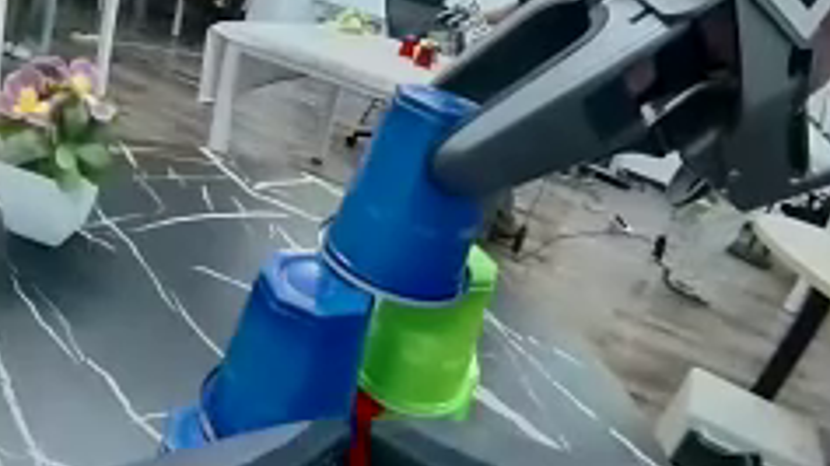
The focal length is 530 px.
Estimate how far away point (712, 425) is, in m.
1.134
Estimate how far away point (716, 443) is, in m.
1.122
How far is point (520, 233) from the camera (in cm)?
266.5
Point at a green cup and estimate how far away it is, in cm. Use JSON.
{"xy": [418, 369], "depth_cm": 25.7}
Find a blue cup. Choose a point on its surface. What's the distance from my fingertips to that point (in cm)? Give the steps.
Where the fingertips would meet: pixel (384, 407), depth ≈ 11.0 cm
Blue cup: pixel (400, 233), depth ≈ 20.7 cm
Forward = object depth - fingertip depth = 20.7 - 11.0 = 9.7 cm
Right of the fingertips ≈ 1.3 cm
Down from the fingertips ≈ -2.6 cm
Straight-line distance = sqrt(forward^2 + right^2 + down^2) = sqrt(9.7^2 + 1.3^2 + (-2.6)^2) = 10.1 cm
